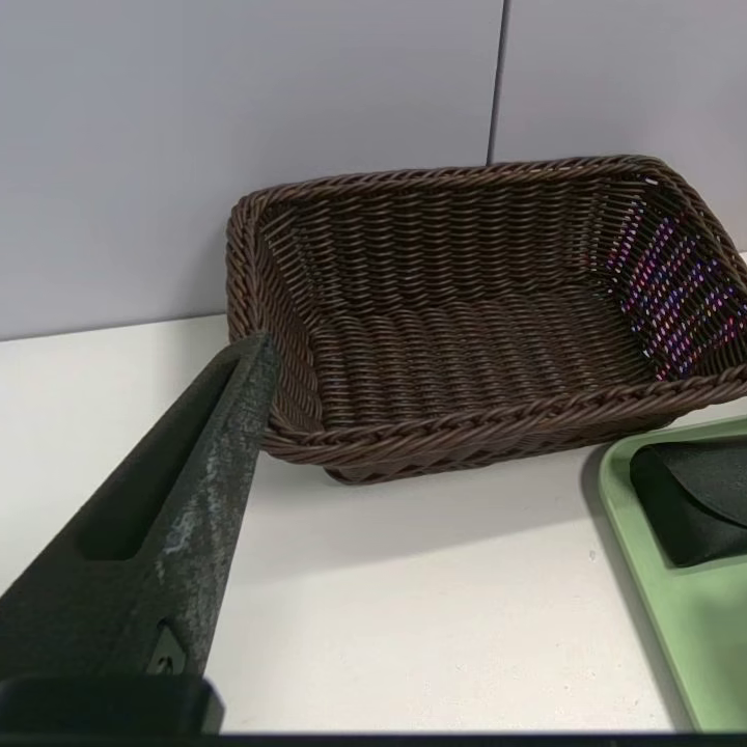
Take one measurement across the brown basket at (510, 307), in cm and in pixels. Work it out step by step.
Physical size ≈ 18.8 cm
Edges: (482, 167), (524, 456)
Apparent size = √((524 − 482)² + (456 − 167)²) = 292 px
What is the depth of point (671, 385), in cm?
34.8
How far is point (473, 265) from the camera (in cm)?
47.9
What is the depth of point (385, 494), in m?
0.407
